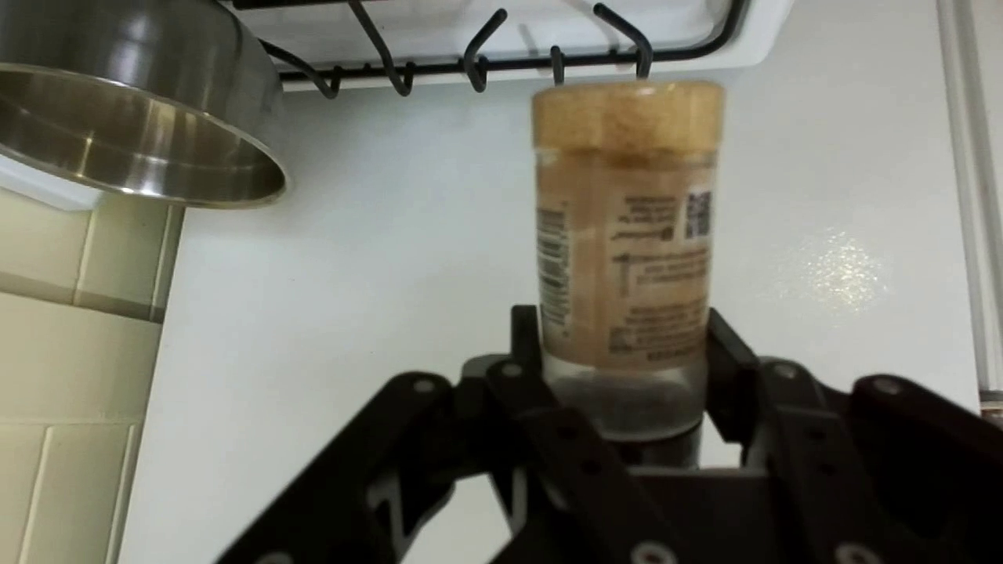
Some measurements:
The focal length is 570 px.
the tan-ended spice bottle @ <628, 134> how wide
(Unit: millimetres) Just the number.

39

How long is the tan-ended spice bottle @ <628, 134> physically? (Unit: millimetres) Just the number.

78

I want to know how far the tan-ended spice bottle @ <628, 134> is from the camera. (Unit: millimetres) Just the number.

116

